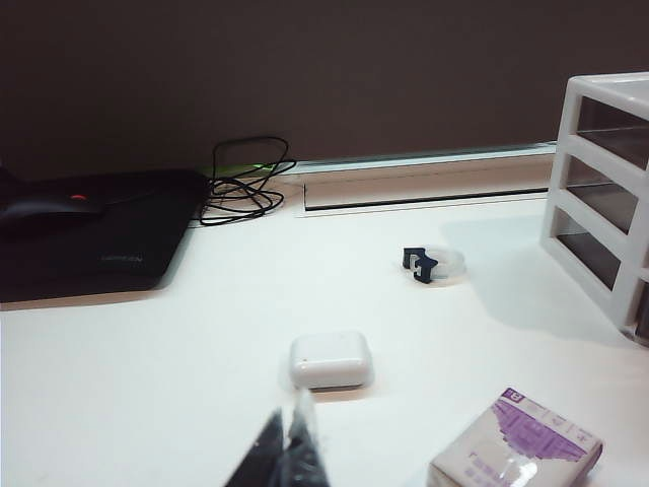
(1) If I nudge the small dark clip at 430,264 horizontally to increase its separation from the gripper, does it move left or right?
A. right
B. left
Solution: A
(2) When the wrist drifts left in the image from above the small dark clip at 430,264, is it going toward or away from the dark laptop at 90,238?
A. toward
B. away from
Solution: A
